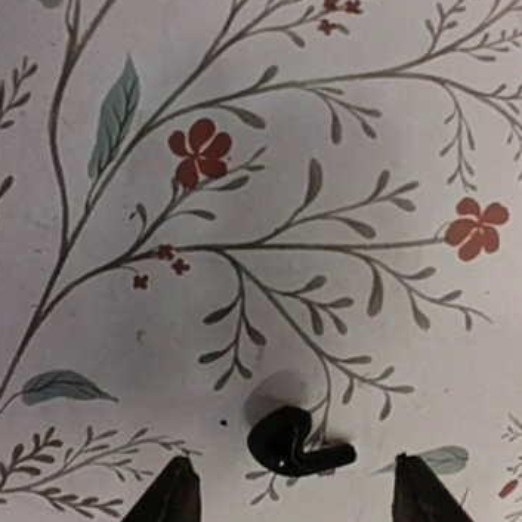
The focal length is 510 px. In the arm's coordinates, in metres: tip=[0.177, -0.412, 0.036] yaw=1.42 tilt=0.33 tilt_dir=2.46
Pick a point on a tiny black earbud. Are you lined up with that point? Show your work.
Tiny black earbud: pixel (275, 441)
Where the gripper would land: (275, 399)
Error right in the image ≈ 0.000 m
Error up in the image ≈ -0.011 m
Image right, in the arm's axes = (cos(yaw), sin(yaw)) = (cos(1.42), sin(1.42)) = (0.150, 0.989)
Image up, in the arm's axes = (-sin(yaw), cos(yaw)) = (-0.989, 0.150)
Move = error right × image right + error up × image up = 0.000 × (0.150, 0.989) + (-0.011) × (-0.989, 0.150) = (0.011, -0.002) m
Target = tip + move = (0.177, -0.412) + (0.011, -0.002) = (0.188, -0.414) m
Length of the move = √(0.011² + (-0.002)²) = 0.011 m
Lined up (within 0.02 m)? 0.011 < 0.02, so yes
